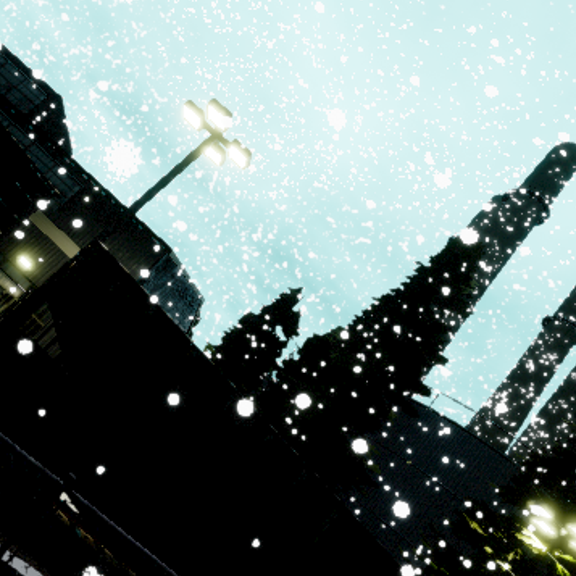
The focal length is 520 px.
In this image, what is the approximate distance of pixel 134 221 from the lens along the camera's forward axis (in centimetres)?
1818

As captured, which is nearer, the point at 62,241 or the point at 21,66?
the point at 62,241

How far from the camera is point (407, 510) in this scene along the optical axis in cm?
583

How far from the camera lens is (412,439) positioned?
27257mm

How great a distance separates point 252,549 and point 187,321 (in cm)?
2293

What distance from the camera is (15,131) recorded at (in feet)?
60.6

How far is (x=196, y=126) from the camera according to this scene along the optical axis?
1497 centimetres

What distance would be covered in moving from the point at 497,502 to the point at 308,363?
1075 cm

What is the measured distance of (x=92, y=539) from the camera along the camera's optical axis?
11500 mm

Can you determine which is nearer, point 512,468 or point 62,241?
point 62,241

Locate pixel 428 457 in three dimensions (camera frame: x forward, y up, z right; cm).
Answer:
(2649, -839, 667)

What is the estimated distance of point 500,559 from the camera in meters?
18.6

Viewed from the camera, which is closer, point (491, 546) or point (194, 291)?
point (491, 546)

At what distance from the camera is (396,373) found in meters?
25.1

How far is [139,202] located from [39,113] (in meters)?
12.4

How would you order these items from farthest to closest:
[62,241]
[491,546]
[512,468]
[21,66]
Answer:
1. [512,468]
2. [21,66]
3. [491,546]
4. [62,241]

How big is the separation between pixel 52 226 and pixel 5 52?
11.1 m

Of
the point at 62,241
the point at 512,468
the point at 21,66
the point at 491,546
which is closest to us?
the point at 62,241

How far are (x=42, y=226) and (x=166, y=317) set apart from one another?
428 inches

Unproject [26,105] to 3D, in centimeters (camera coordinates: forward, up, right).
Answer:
(2215, 827, -1194)

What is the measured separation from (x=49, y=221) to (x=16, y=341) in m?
9.77

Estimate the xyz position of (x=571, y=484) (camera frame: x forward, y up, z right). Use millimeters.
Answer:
(19636, -6990, 9833)

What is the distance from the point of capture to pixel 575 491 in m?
19.6
